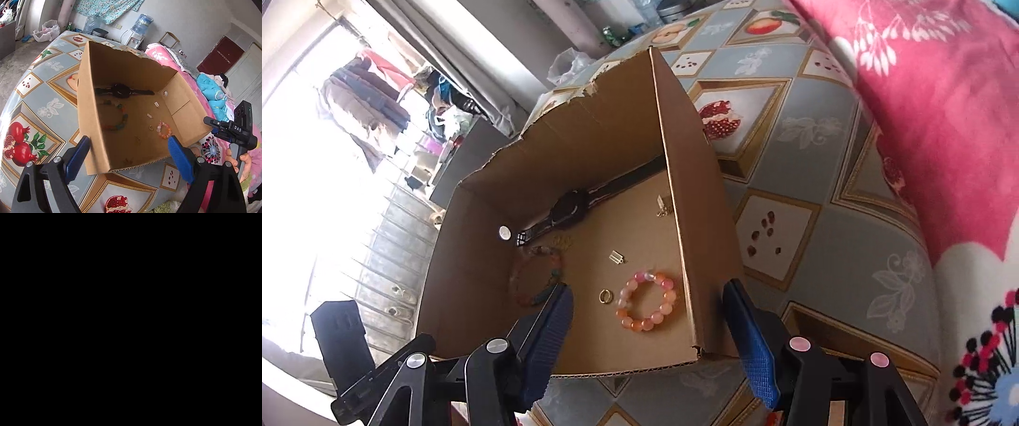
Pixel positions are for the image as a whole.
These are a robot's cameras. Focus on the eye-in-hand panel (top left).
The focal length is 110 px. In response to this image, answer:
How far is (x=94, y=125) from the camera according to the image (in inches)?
3.69

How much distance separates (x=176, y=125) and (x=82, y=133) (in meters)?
0.295

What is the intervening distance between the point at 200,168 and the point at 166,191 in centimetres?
19.4

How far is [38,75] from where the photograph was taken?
0.624 feet

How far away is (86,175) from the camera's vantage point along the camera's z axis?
0.143 m

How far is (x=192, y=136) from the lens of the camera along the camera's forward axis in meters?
0.284

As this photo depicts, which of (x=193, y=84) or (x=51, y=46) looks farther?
(x=193, y=84)

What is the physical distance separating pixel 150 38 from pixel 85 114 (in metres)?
2.256

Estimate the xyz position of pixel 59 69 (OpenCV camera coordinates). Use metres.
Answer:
(-0.191, -0.102, 0.237)

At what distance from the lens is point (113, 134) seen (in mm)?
213

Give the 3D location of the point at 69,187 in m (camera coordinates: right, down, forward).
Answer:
(-0.094, 0.125, 0.115)

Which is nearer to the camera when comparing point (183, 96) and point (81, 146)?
point (81, 146)

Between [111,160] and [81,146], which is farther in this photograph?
[111,160]

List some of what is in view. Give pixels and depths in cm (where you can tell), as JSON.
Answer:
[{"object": "multicoloured bead bracelet", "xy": [118, 118]}, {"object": "black watch", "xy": [121, 91], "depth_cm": 28.1}, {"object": "table", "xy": [44, 99], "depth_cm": 17.4}, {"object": "open cardboard box", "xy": [127, 74], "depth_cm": 27.9}]

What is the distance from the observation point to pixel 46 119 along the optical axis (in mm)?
157

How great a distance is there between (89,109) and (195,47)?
2.972 metres

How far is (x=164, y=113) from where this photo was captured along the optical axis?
1.125 feet

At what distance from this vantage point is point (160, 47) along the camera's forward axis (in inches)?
32.13
